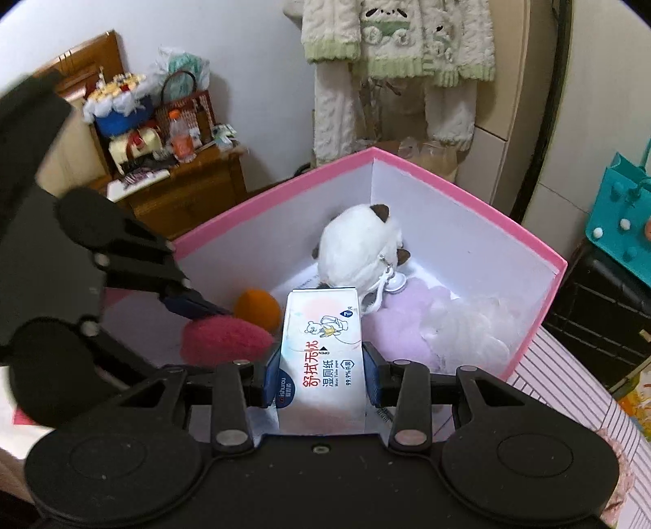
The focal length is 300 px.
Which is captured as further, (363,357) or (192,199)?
(192,199)

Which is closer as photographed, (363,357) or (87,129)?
(363,357)

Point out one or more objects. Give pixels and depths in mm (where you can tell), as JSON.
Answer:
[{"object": "tablecloth", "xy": [570, 391]}, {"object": "pale lilac plush", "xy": [407, 322], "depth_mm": 228}, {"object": "white wet-wipe pack", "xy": [322, 362], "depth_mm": 132}]

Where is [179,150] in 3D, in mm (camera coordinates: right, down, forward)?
(-443, -418, 818)

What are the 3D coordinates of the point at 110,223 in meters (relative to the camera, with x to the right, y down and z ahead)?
(-0.118, -0.034, 0.139)

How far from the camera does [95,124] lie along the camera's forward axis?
0.710 meters

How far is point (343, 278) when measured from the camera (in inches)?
9.80

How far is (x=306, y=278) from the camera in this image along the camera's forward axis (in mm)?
310

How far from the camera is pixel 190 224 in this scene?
3.156 ft

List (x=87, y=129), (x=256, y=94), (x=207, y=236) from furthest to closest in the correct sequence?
(x=256, y=94) → (x=87, y=129) → (x=207, y=236)

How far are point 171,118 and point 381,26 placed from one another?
2.128 feet

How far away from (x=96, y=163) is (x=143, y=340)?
98.8 centimetres

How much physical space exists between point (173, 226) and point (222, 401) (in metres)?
1.004

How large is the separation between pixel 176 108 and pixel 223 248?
3.215 ft

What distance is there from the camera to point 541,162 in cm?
66.8

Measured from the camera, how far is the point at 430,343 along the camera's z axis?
20.6cm

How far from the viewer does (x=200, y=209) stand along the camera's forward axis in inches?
37.16

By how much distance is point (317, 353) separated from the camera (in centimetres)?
13.6
